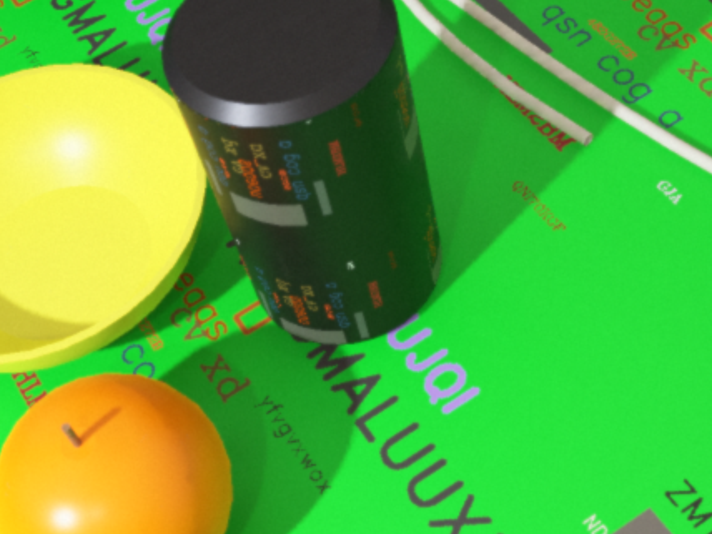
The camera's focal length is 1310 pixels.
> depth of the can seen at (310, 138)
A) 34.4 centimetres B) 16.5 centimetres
A
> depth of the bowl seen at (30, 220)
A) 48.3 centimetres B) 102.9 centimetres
A
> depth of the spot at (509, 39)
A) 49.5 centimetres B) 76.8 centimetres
A
